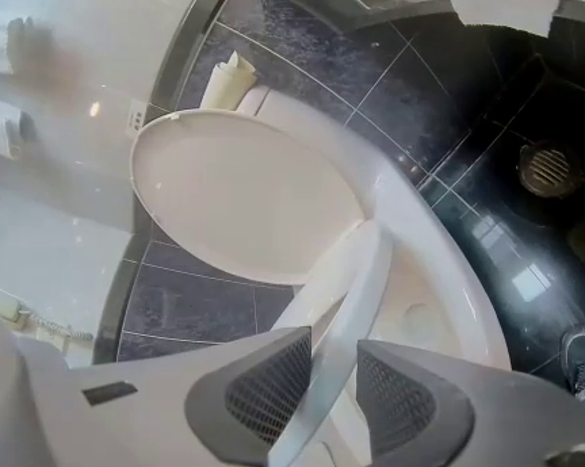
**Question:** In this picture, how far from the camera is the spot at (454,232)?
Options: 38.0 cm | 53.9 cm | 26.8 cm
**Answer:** 53.9 cm

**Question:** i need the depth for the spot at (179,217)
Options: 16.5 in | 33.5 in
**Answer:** 16.5 in

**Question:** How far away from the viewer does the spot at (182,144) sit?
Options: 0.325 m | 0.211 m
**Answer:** 0.325 m

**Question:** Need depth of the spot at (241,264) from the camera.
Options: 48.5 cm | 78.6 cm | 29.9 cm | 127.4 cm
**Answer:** 48.5 cm

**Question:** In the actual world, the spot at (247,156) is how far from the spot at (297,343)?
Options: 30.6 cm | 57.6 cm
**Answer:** 30.6 cm

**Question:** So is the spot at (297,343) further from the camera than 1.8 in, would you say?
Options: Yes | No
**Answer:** Yes

